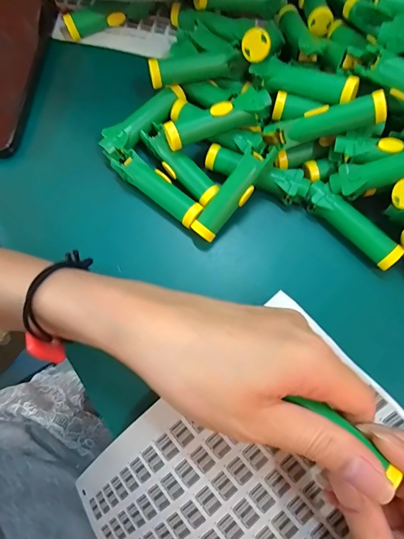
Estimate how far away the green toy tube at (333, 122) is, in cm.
25.5
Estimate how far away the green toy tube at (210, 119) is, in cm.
27.0
